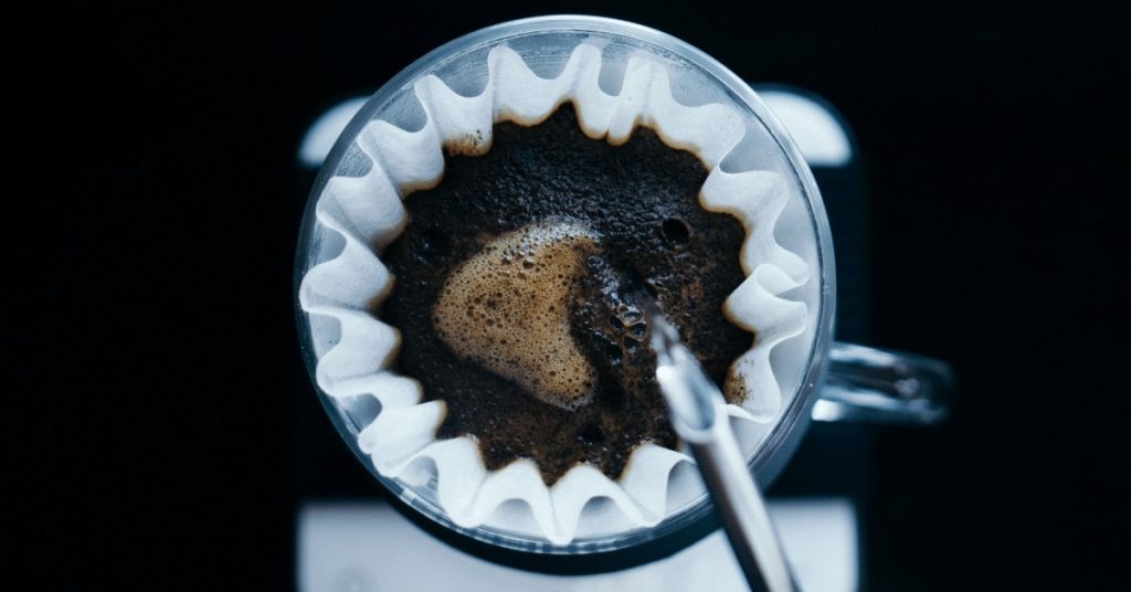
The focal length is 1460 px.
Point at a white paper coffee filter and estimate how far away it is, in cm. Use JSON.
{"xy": [471, 133], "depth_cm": 30.3}
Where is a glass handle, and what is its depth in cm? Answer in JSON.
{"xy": [884, 388], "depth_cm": 31.0}
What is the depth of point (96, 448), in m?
0.354
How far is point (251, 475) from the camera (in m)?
0.349
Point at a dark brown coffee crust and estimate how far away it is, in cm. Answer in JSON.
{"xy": [603, 321], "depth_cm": 30.4}
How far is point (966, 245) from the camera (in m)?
0.363
